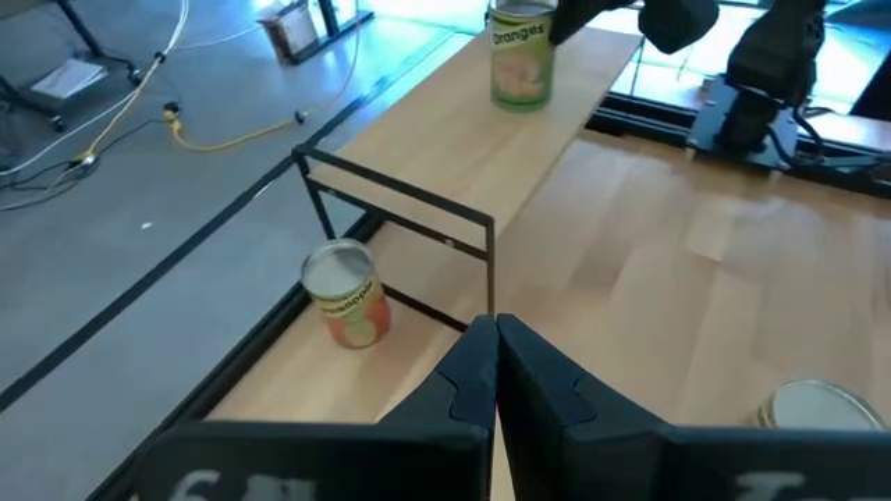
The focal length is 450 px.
Measured across, the orange-labelled can at (344, 294) comes to 6.0 cm.
The overall length of the orange-labelled can at (344, 294) works out to 11.5 cm.
From the orange-labelled can at (344, 294) to the green-labelled can at (518, 60) it is 27.8 cm.
